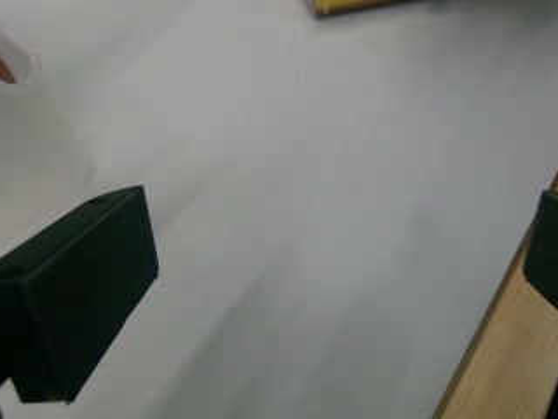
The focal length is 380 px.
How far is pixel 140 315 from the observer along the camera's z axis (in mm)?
135

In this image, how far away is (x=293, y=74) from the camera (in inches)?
7.76

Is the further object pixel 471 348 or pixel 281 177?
pixel 281 177

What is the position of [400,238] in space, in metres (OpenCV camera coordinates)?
(0.047, 0.011, 0.143)

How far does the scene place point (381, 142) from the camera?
0.169 metres

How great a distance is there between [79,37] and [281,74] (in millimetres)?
119

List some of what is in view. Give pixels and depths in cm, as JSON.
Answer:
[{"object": "white mat", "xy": [337, 157], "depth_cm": 16.6}]

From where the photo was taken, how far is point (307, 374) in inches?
4.71

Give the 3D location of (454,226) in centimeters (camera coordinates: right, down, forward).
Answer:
(7.0, 0.7, 14.4)

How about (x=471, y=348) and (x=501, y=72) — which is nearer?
(x=471, y=348)

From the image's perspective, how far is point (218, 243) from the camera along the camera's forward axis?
147 millimetres

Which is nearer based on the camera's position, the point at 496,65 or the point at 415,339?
the point at 415,339

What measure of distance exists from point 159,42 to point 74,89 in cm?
5.2

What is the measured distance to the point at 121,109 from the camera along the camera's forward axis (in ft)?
0.624

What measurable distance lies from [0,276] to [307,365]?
0.090 meters

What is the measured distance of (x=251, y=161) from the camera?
0.168 metres

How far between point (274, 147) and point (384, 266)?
0.072m

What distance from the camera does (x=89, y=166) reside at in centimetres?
17.2
